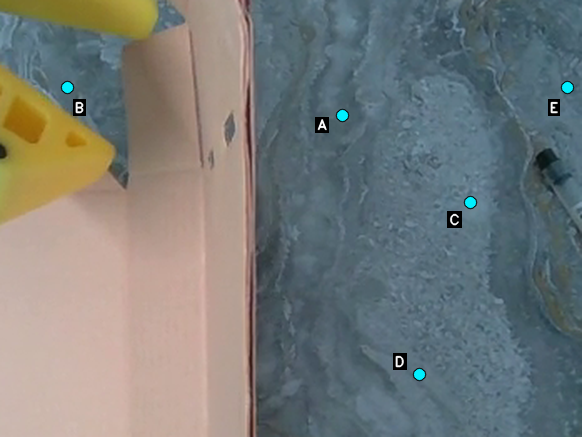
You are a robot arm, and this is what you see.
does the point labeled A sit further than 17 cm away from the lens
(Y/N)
Y
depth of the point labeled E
About 29.3 cm
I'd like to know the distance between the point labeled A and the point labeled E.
About 9.6 cm
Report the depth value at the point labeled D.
About 25.9 cm
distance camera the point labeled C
About 28.0 cm
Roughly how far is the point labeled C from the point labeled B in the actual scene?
About 19.8 cm
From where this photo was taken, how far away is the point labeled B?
About 31.9 cm
